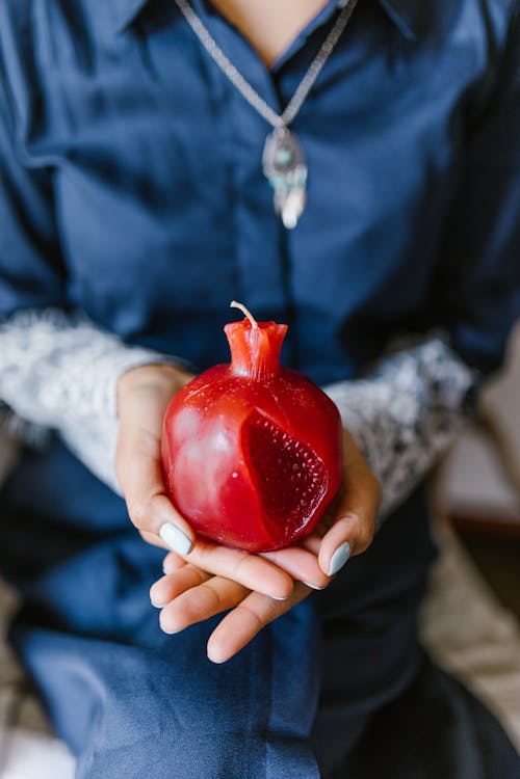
far object the silver pendant near (286, 173) vs the pomegranate-shaped candle near (252, 446)	The silver pendant.
3D dist the pomegranate-shaped candle near (252, 446) to the spot at (139, 654)	5.4 in.
point-to-point distance the silver pendant near (286, 173)–the spot at (133, 315)	4.4 in.
the spot at (139, 654) distance from viewpoint	22.0 in.
the spot at (434, 600) / the spot at (107, 185) distance	13.9 in.
foreground pick, the spot at (107, 185) vs the spot at (434, 600)	The spot at (107, 185).
range to the spot at (133, 315)	25.8 in.
